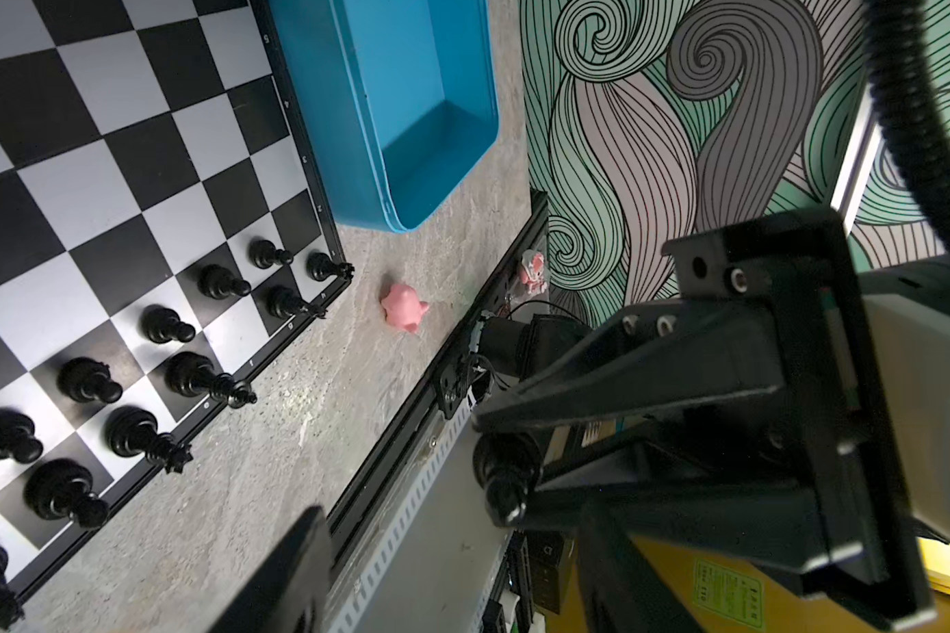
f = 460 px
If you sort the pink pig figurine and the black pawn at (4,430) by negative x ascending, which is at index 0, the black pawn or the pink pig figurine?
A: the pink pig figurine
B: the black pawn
A
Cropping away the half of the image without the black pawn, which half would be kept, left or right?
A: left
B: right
A
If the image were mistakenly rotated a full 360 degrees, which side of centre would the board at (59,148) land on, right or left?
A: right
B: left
B
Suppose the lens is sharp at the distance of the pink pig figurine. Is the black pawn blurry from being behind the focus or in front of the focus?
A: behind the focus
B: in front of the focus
B
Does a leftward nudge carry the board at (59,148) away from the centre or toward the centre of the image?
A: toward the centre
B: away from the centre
B
